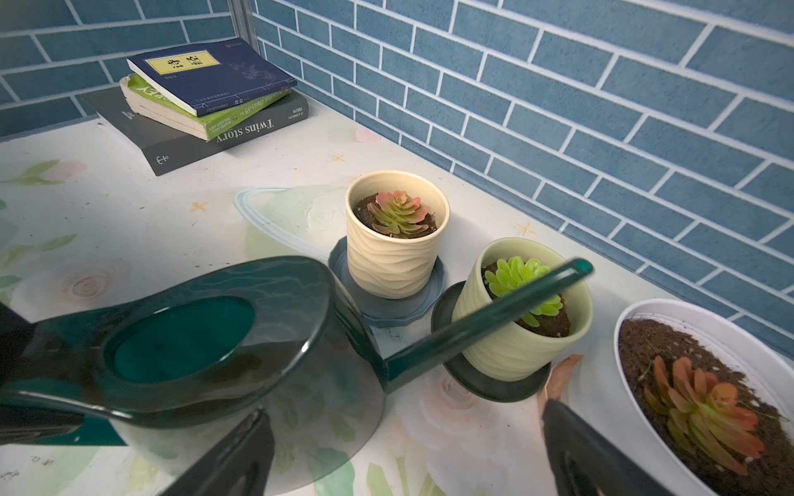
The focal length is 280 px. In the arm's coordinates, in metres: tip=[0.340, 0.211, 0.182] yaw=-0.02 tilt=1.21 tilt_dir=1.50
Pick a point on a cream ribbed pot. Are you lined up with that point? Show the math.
Cream ribbed pot: pixel (391, 262)
Spot straight below the gripper: (373, 483)
Offset right in the picture ≈ 0.001 m
Offset up in the picture ≈ 0.149 m
Picture right, in the arm's axes = (cos(yaw), sin(yaw)) = (cos(-0.02), sin(-0.02)) = (1.000, -0.020)
Picture up, in the arm's axes = (-sin(yaw), cos(yaw)) = (0.020, 1.000)
Move = offset right × picture right + offset up × picture up = 0.001 × (1.000, -0.020) + 0.149 × (0.020, 1.000) = (0.004, 0.149) m
Goal = tip + move = (0.340, 0.211) + (0.004, 0.149) = (0.344, 0.360) m
Length of the move = √(0.004² + 0.149²) = 0.149 m
Lined up (within 0.02 m)? 0.149 ≥ 0.02, so no
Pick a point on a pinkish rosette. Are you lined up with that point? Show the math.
Pinkish rosette: pixel (397, 213)
Spot straight below the gripper: (373, 483)
Offset right in the picture ≈ 0.004 m
Offset up in the picture ≈ 0.197 m
Picture right, in the arm's axes = (cos(yaw), sin(yaw)) = (cos(-0.02), sin(-0.02)) = (1.000, -0.020)
Picture up, in the arm's axes = (-sin(yaw), cos(yaw)) = (0.020, 1.000)
Move = offset right × picture right + offset up × picture up = 0.004 × (1.000, -0.020) + 0.197 × (0.020, 1.000) = (0.008, 0.197) m
Goal = tip + move = (0.340, 0.211) + (0.008, 0.197) = (0.348, 0.408) m
Length of the move = √(0.008² + 0.197²) = 0.197 m
Lined up (within 0.02 m)? 0.197 ≥ 0.02, so no
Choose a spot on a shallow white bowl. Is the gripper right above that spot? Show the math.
Shallow white bowl: pixel (639, 311)
Spot straight below the gripper: (373, 483)
Offset right in the picture ≈ 0.197 m
Offset up in the picture ≈ 0.094 m
Picture right, in the arm's axes = (cos(yaw), sin(yaw)) = (cos(-0.02), sin(-0.02)) = (1.000, -0.020)
Picture up, in the arm's axes = (-sin(yaw), cos(yaw)) = (0.020, 1.000)
Move = offset right × picture right + offset up × picture up = 0.197 × (1.000, -0.020) + 0.094 × (0.020, 1.000) = (0.199, 0.090) m
Goal = tip + move = (0.340, 0.211) + (0.199, 0.090) = (0.539, 0.301) m
Length of the move = √(0.199² + 0.090²) = 0.218 m
Lined up (within 0.02 m)? 0.218 ≥ 0.02, so no
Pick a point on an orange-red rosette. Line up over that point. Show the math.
Orange-red rosette: pixel (705, 412)
Spot straight below the gripper: (373, 483)
Offset right in the picture ≈ 0.205 m
Offset up in the picture ≈ 0.027 m
Picture right, in the arm's axes = (cos(yaw), sin(yaw)) = (cos(-0.02), sin(-0.02)) = (1.000, -0.020)
Picture up, in the arm's axes = (-sin(yaw), cos(yaw)) = (0.020, 1.000)
Move = offset right × picture right + offset up × picture up = 0.205 × (1.000, -0.020) + 0.027 × (0.020, 1.000) = (0.206, 0.023) m
Goal = tip + move = (0.340, 0.211) + (0.206, 0.023) = (0.546, 0.234) m
Length of the move = √(0.206² + 0.023²) = 0.207 m
Lined up already (within 0.02 m)? 0.207 ≥ 0.02, so no
